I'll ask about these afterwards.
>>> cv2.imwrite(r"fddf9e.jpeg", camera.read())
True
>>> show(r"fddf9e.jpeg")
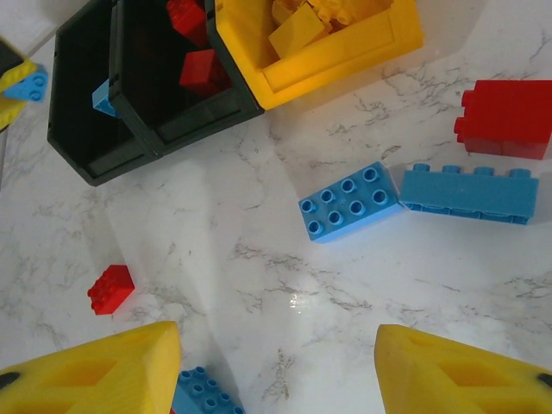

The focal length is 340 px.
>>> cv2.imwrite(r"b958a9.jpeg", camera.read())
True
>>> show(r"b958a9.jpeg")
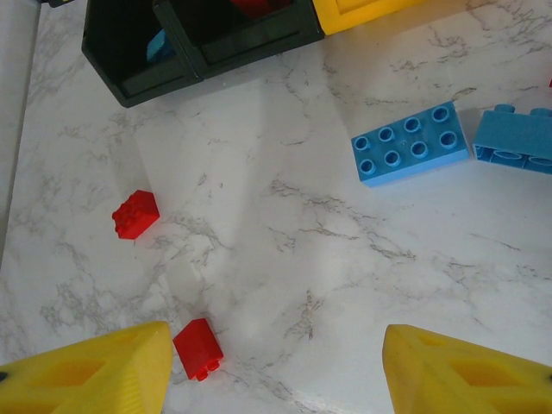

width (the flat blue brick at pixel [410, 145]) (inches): 1.3
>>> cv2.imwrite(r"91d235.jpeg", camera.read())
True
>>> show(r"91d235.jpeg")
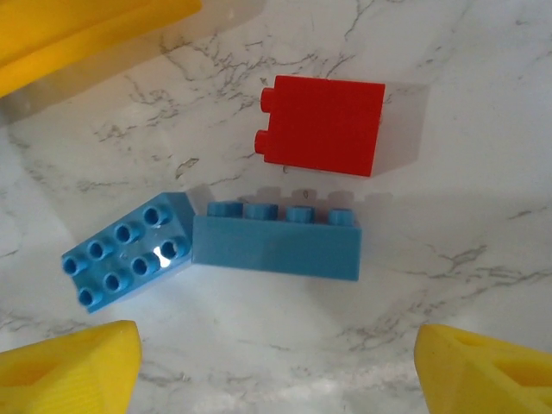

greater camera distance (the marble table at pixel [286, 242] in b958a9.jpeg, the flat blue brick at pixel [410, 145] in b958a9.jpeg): marble table
